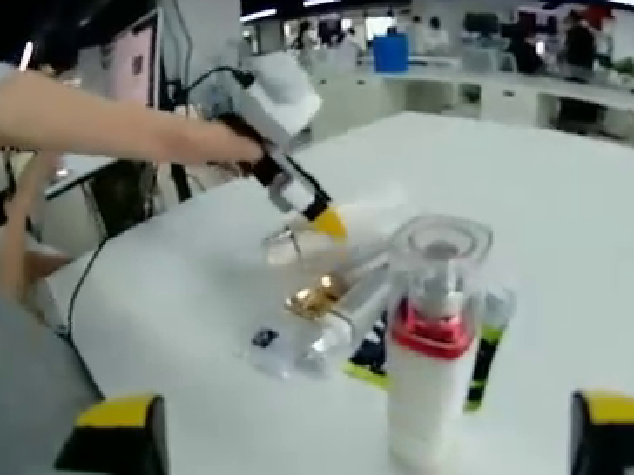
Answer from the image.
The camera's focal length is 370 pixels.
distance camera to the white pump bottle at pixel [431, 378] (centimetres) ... 15.0
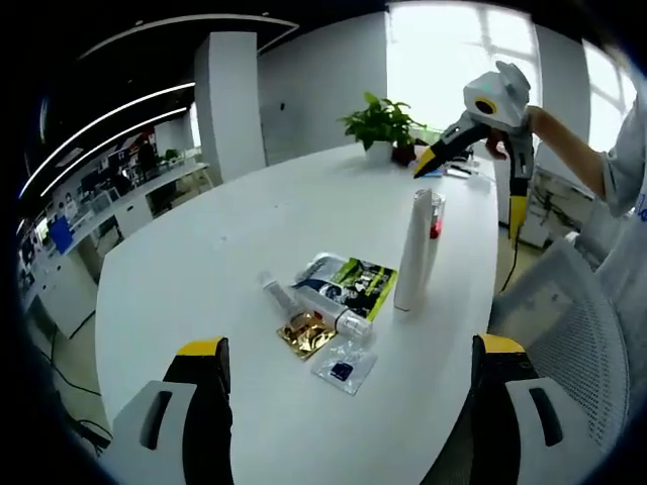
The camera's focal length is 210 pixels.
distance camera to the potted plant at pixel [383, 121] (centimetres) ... 88.2
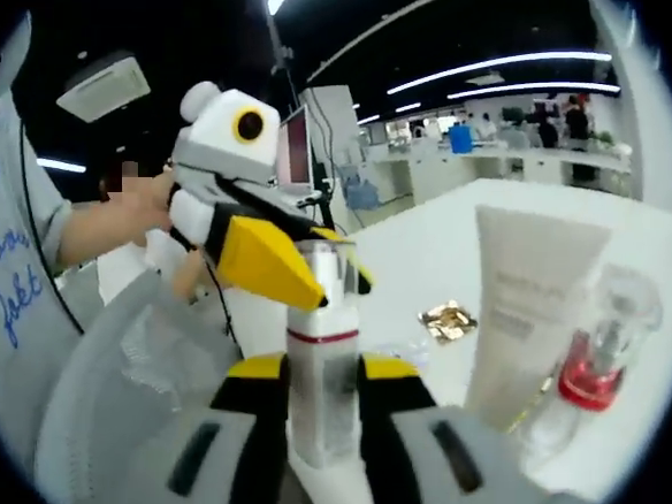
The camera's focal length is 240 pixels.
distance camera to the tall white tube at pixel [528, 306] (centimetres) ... 7.1
